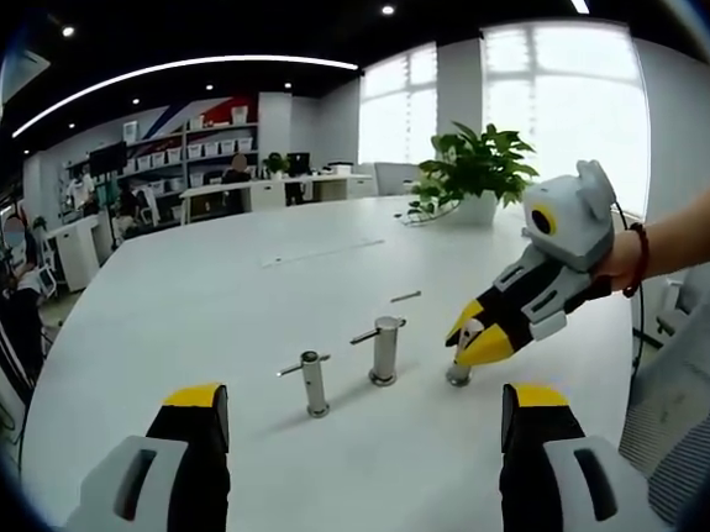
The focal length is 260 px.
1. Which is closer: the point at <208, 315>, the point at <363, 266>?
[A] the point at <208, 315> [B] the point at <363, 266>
A
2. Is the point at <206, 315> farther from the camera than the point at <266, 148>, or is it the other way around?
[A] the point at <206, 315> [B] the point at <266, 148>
B
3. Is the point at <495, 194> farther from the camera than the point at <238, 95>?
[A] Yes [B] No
B
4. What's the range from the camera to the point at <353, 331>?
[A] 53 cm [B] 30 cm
B
